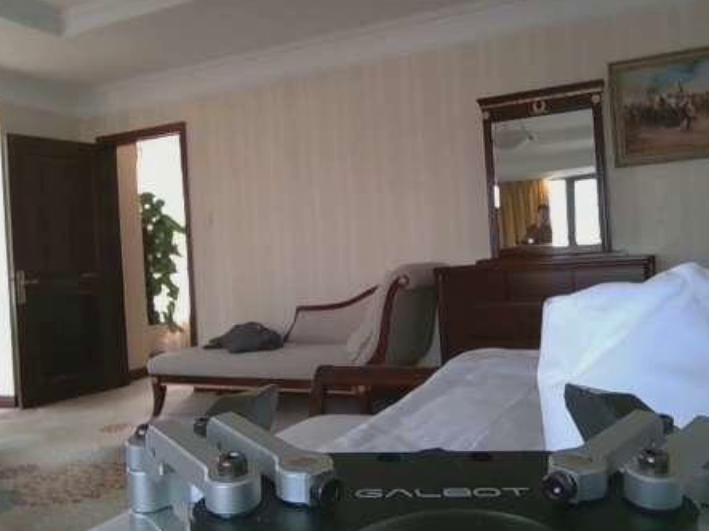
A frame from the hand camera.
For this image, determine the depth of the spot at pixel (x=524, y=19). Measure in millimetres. 3676
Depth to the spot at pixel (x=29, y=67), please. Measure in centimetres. 451.7
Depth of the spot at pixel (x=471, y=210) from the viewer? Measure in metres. 3.861
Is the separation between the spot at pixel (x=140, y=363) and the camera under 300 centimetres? no
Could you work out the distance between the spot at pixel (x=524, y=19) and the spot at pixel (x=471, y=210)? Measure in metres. 1.176
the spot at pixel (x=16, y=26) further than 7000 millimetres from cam no
